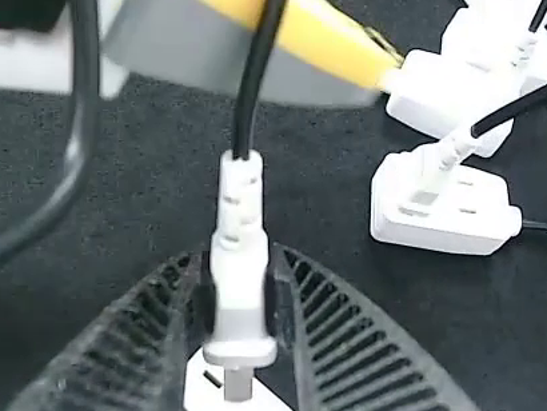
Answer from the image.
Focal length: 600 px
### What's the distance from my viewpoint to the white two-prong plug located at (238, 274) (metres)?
Roughly 0.12 m from the viewpoint.

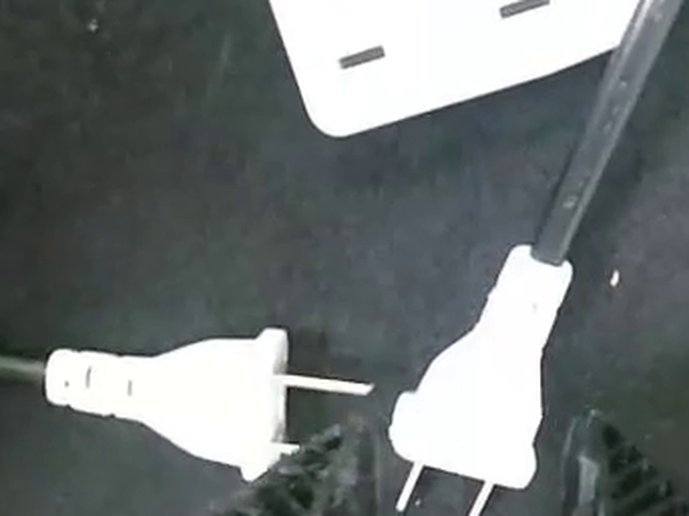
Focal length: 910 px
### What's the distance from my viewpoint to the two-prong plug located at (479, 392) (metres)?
Roughly 0.14 m from the viewpoint.

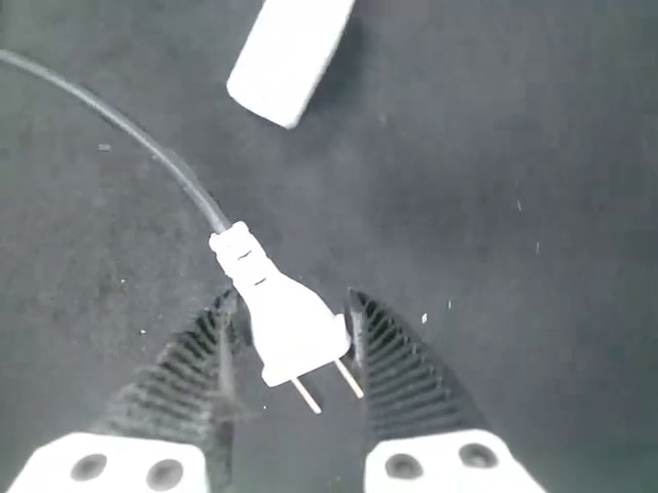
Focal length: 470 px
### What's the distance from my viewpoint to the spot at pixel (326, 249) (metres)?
Roughly 0.19 m from the viewpoint.

